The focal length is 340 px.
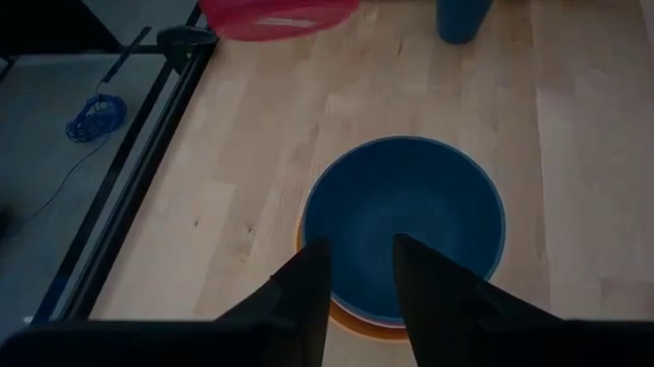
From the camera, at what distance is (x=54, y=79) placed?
78.05 inches

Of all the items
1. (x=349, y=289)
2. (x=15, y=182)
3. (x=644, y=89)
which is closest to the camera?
(x=349, y=289)

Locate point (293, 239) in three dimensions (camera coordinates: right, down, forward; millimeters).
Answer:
(-38, 64, 384)

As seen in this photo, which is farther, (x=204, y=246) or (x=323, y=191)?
(x=204, y=246)

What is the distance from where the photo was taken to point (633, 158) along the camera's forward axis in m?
0.357

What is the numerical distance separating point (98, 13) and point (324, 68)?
2.434m

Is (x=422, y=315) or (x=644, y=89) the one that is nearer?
(x=422, y=315)

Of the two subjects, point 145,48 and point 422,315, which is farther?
point 145,48

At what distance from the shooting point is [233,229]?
0.403m

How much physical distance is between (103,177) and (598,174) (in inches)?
70.94

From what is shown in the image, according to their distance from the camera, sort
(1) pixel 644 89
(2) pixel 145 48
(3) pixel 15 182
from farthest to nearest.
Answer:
(2) pixel 145 48 > (3) pixel 15 182 > (1) pixel 644 89

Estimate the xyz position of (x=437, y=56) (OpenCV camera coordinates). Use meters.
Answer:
(0.152, -0.177, 0.471)

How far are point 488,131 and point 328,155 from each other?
194 millimetres

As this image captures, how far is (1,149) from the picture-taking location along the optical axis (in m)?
1.788

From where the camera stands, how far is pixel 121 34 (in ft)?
6.711

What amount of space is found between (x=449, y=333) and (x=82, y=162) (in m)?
1.999

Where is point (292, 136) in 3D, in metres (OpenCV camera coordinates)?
(-0.046, -0.061, 0.451)

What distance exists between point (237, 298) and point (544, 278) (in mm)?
309

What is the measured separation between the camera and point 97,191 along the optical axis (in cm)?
154.3

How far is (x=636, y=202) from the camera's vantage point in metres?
0.337

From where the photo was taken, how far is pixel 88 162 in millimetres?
1639

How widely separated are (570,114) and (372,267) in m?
0.306

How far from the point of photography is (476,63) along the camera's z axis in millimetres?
453
